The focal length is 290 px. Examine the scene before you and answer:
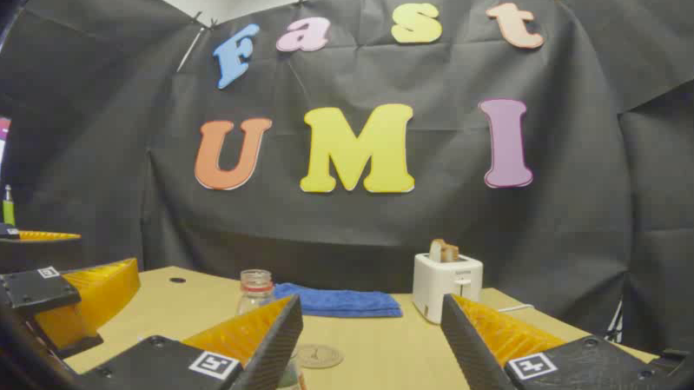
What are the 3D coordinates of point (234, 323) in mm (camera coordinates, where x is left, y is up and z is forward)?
(55, -70, 112)

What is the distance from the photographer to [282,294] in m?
0.70

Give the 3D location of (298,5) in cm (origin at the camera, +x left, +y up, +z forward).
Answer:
(29.8, 113.3, 114.2)

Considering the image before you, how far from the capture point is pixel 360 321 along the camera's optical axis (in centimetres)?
57.9

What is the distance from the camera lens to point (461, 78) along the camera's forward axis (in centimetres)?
80.9

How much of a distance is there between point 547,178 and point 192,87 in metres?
1.58

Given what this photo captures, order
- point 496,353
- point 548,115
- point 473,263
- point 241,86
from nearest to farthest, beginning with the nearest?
point 496,353 < point 473,263 < point 548,115 < point 241,86

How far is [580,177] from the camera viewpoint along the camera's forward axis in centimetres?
61.3

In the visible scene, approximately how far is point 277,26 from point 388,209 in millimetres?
1167

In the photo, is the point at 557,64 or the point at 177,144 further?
the point at 177,144

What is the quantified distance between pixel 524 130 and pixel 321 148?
0.65m

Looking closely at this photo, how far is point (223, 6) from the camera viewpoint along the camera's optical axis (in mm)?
1582

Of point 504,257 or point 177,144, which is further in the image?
point 177,144

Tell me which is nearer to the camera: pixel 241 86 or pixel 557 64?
pixel 557 64

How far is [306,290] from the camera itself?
74.8cm

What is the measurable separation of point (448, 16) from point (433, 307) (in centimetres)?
122.6

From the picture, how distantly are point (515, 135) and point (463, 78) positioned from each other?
0.962 feet

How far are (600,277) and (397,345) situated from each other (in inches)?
26.55

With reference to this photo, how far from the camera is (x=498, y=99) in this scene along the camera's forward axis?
2.444 feet

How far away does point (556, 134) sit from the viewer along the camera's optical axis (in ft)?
2.17

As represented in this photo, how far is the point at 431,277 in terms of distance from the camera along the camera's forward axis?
1.828ft

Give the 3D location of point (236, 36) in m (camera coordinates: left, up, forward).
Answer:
(0.637, 0.961, 1.198)

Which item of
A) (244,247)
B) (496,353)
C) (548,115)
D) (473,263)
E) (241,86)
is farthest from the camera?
(241,86)
